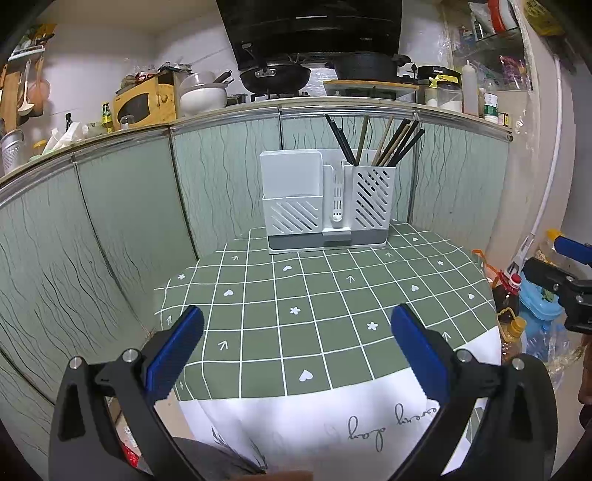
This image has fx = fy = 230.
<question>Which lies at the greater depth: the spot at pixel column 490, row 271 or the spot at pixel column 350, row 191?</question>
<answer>The spot at pixel column 490, row 271.</answer>
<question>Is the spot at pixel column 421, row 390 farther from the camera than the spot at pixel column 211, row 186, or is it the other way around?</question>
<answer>The spot at pixel column 211, row 186.</answer>
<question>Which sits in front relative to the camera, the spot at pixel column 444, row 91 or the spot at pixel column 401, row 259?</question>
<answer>The spot at pixel column 401, row 259.</answer>
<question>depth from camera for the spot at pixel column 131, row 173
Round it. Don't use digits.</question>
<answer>Twenty-three inches.</answer>
